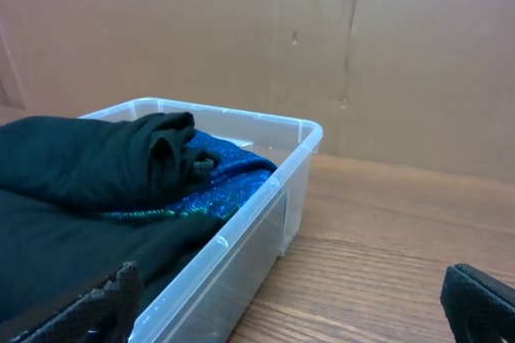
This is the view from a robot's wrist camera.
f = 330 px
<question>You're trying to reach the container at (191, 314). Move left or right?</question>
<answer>left</answer>
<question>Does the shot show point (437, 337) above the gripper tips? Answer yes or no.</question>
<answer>no</answer>
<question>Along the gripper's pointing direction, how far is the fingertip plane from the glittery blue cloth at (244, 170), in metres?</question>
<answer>0.218 m</answer>
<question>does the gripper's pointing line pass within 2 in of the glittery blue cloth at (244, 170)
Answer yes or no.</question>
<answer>no</answer>
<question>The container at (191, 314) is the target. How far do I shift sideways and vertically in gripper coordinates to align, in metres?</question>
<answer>0.056 m left / 0.083 m down</answer>
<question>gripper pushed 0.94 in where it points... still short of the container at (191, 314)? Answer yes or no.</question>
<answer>yes</answer>
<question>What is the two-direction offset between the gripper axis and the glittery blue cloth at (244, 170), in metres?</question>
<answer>0.048 m left / 0.072 m down</answer>
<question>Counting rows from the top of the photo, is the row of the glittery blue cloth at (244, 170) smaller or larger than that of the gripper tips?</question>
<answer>smaller</answer>
